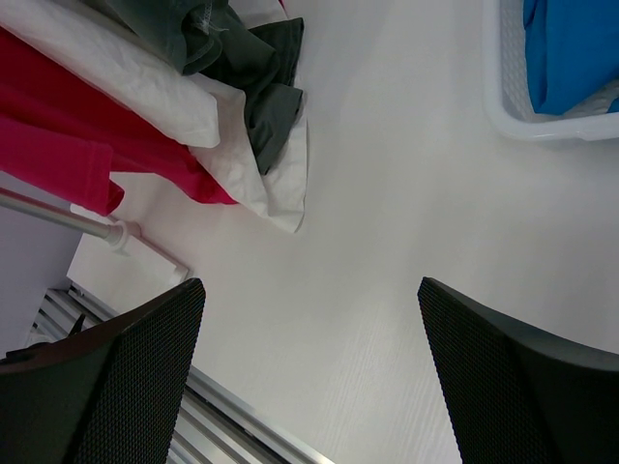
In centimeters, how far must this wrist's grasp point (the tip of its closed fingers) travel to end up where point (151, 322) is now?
6.3

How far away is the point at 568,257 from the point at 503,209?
0.069 meters

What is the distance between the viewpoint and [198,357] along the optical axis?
0.505m

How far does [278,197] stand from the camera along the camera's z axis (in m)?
0.502

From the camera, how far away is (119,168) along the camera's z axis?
43.5cm

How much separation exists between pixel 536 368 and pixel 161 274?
555mm

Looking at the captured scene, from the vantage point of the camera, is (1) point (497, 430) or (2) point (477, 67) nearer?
(1) point (497, 430)

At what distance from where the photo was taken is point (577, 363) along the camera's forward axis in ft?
0.212

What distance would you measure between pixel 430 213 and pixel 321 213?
0.132 meters

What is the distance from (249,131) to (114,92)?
17.2 centimetres

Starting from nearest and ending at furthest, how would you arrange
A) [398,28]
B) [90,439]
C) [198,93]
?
[90,439] → [198,93] → [398,28]

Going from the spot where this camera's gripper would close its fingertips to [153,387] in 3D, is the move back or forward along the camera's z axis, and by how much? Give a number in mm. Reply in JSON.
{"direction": "back", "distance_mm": 45}

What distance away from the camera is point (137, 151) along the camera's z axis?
1.425 feet

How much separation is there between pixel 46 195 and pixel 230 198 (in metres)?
0.426

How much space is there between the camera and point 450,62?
426 millimetres

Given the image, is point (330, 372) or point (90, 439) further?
point (330, 372)

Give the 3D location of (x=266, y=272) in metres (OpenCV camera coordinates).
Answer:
(-0.060, 0.046, 0.483)

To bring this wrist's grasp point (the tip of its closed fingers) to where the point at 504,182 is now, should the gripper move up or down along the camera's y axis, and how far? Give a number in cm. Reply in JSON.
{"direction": "up", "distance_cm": 7.2}

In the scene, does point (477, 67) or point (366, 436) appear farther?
point (477, 67)

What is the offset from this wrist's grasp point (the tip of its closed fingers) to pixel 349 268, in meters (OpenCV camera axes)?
(0.042, 0.016, 0.276)

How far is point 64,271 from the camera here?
2.523ft

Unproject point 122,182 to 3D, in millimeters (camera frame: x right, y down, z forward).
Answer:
(-361, -102, 712)

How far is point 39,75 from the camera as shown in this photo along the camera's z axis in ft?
1.180

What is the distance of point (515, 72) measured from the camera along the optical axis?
0.315 metres

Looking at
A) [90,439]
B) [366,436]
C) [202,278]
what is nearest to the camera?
[90,439]

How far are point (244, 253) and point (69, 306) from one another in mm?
425

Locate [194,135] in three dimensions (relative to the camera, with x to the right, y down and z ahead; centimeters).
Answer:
(-13.2, -11.2, 42.1)
